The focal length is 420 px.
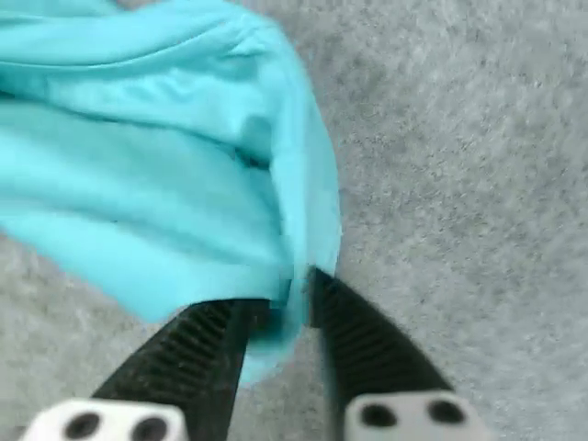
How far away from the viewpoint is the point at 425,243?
0.239 metres

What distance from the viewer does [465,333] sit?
260 mm

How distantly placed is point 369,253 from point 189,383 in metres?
0.166

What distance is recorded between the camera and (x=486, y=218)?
0.779 ft

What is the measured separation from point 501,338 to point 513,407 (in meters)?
0.057

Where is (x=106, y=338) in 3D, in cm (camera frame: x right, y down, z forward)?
(-10.4, 7.1, 23.9)

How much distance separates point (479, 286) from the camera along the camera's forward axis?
9.86 inches

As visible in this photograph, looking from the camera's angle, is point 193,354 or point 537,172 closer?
point 193,354

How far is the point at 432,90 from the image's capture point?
213 millimetres

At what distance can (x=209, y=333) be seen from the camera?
0.328 feet

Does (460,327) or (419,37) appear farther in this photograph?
(460,327)

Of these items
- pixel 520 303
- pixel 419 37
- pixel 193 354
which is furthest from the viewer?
pixel 520 303

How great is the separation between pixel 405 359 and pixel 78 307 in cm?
20.0

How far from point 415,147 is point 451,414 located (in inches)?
6.57

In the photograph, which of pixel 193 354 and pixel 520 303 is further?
pixel 520 303

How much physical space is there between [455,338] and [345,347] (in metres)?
0.192

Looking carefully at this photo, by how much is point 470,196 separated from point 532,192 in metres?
0.036

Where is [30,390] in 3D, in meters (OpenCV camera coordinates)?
(-0.153, 0.105, 0.248)

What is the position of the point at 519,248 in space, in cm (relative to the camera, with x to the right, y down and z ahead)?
(13.5, 2.0, 24.5)

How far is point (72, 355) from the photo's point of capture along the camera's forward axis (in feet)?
0.790

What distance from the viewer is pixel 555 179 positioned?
9.19 inches

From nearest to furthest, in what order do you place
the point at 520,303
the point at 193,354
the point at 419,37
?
the point at 193,354, the point at 419,37, the point at 520,303

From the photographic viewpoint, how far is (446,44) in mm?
206
